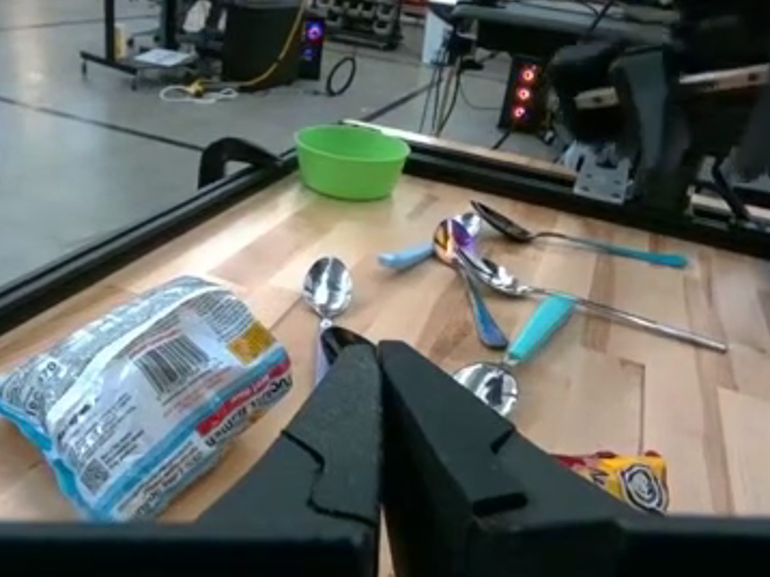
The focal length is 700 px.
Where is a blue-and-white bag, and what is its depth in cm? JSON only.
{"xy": [140, 392], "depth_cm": 30.1}
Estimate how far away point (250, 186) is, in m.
0.683
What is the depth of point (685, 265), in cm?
62.7
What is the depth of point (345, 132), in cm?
77.1
